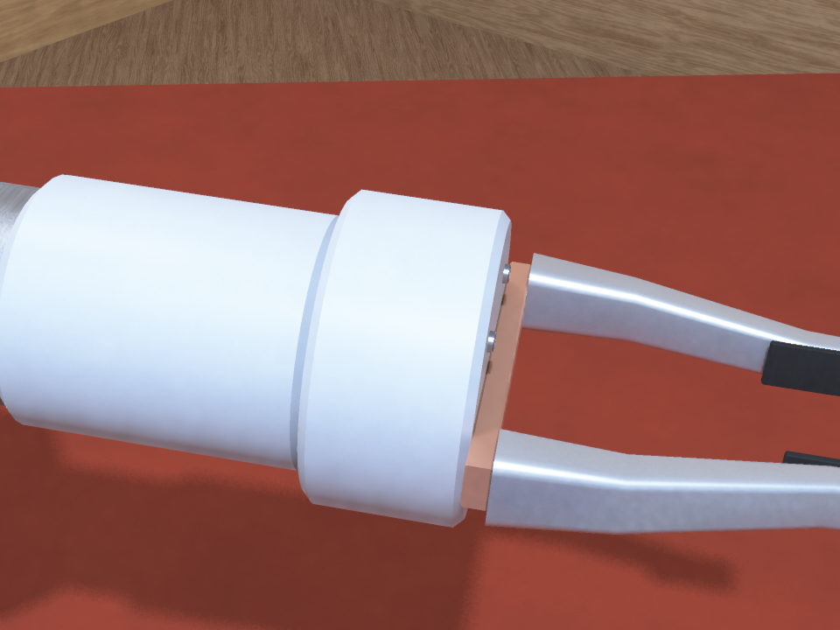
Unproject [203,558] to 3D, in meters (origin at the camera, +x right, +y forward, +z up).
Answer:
(-0.088, 0.563, -0.099)

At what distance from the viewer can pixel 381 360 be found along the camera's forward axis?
300 millimetres

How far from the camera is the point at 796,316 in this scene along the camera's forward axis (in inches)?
29.01

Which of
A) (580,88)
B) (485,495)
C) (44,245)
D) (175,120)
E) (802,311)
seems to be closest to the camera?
(485,495)

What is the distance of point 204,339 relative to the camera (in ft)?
1.020

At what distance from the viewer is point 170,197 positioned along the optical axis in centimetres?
33.2

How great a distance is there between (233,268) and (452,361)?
56mm

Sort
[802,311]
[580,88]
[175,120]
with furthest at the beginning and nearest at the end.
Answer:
[580,88] > [175,120] > [802,311]

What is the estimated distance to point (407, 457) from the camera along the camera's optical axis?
0.305 meters

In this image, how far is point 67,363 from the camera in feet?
1.038

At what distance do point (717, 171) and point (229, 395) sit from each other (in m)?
0.629

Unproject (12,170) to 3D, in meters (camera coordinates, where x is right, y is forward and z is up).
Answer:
(-0.254, 0.861, 0.090)

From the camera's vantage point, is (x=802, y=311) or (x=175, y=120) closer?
(x=802, y=311)

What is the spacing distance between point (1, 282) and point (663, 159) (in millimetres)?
643

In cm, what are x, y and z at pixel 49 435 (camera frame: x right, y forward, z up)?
(-16.9, 63.0, -5.5)

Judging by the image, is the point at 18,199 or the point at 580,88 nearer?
the point at 18,199

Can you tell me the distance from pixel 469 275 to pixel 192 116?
666 millimetres

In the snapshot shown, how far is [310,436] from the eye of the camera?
1.005ft

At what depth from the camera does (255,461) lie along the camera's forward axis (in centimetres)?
33.2

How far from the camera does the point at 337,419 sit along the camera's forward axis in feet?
0.996

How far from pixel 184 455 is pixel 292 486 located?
5.4 centimetres

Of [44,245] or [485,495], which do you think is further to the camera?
[44,245]
